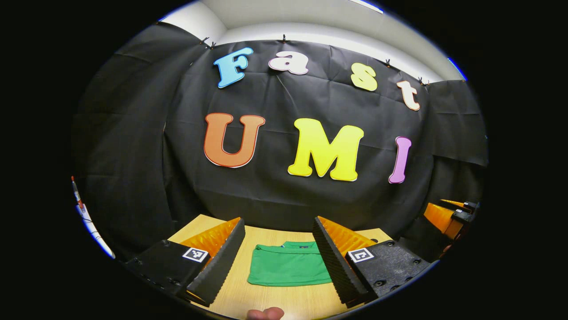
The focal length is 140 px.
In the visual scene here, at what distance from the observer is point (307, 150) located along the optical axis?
640 millimetres

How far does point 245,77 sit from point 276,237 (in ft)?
3.18

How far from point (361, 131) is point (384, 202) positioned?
1.580ft

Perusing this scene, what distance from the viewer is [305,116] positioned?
0.63 metres

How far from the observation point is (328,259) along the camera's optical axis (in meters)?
0.08

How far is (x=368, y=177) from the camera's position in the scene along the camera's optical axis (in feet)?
2.05

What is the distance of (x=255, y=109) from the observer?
0.66m

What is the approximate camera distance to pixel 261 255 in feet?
1.46

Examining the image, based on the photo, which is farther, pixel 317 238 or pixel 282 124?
pixel 282 124

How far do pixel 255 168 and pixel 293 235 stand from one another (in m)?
0.42

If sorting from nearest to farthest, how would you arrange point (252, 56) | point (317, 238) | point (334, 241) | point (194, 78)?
point (334, 241), point (317, 238), point (194, 78), point (252, 56)

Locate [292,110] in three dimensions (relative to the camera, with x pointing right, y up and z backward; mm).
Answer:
(46, 283, -636)

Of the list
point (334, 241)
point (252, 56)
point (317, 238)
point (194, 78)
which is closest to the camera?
point (334, 241)

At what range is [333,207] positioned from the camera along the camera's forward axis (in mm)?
651

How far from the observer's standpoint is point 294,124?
635 millimetres

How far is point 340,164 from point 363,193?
0.718ft

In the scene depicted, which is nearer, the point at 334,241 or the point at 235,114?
the point at 334,241

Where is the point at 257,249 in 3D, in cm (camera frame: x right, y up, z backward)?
(-10.5, -40.4, -48.0)

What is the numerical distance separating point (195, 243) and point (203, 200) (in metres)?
0.70

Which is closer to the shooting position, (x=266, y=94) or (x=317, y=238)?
(x=317, y=238)

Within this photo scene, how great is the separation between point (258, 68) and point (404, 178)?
1.12 m

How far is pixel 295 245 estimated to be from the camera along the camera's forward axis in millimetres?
537

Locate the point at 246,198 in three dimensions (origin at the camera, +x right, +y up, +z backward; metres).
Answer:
(-0.176, -0.195, -0.659)
